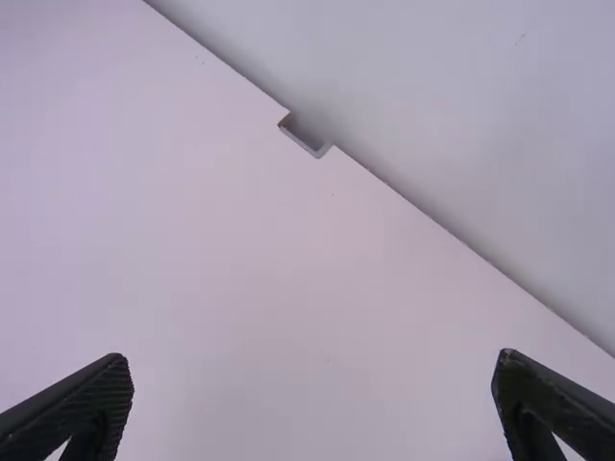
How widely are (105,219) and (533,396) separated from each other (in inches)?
14.32

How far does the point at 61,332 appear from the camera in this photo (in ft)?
1.003

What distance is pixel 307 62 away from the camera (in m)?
0.417

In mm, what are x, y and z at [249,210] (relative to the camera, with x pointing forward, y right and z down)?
(390, -61, -25)

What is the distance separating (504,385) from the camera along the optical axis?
3.53 inches

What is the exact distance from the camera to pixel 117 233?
347mm

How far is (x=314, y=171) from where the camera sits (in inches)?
16.92

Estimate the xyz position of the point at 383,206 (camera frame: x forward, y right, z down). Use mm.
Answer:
(435, 87, -33)

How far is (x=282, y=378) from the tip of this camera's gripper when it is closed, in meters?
0.259

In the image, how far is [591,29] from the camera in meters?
0.256

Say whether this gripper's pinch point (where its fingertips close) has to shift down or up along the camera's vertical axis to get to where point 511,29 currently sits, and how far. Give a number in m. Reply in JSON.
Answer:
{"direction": "up", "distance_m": 0.191}

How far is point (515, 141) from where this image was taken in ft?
1.123

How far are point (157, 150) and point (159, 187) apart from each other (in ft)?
0.146

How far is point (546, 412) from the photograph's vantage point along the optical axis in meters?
0.074

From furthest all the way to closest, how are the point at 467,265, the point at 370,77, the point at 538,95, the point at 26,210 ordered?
the point at 467,265
the point at 370,77
the point at 26,210
the point at 538,95

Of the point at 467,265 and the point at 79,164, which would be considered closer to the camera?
the point at 79,164

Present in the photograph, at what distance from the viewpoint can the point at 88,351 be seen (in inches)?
12.03

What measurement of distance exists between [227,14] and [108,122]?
18.5 centimetres

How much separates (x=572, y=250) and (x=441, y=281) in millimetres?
134

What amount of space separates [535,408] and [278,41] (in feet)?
1.422

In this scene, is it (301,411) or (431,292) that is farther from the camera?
(431,292)

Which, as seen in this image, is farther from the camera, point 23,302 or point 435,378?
point 435,378

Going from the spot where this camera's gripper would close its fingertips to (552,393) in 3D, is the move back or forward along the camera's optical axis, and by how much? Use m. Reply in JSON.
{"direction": "back", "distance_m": 0.023}

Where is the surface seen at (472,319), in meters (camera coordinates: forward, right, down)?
(0.406, 0.177, 0.091)

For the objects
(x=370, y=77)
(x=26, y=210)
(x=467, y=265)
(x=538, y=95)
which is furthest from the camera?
(x=467, y=265)

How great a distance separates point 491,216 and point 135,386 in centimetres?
38.9

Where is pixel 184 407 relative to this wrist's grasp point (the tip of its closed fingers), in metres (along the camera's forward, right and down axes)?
(0.212, -0.103, 0.107)
